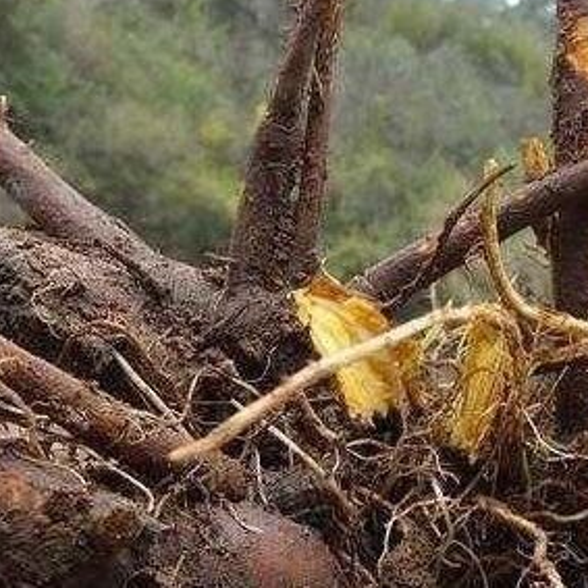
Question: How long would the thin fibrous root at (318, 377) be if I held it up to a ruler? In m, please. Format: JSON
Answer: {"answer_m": 0.120}

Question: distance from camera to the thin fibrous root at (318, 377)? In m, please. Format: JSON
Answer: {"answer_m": 0.689}

